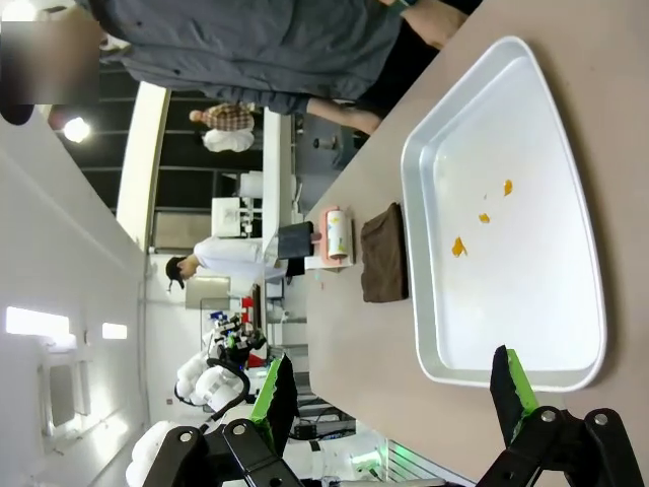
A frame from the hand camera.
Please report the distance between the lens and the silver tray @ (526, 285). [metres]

About 0.33 meters.

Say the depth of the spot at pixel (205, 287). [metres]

About 6.20 meters.

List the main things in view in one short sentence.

A white tray with small orange pieces, a folded brown cloth, a table, several people and black gripper fingers with green on them are in view.

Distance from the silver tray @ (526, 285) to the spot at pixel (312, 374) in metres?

About 0.91 meters.

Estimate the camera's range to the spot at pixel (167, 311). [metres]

About 5.98 meters.

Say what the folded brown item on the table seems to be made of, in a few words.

Fabric, like a cloth towel.

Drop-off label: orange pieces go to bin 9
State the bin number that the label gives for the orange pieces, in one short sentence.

The label says the orange pieces go to bin 9.

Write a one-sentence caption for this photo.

A gripper reaches toward a white tray holding a few orange scraps while people stand around a bright workspace.

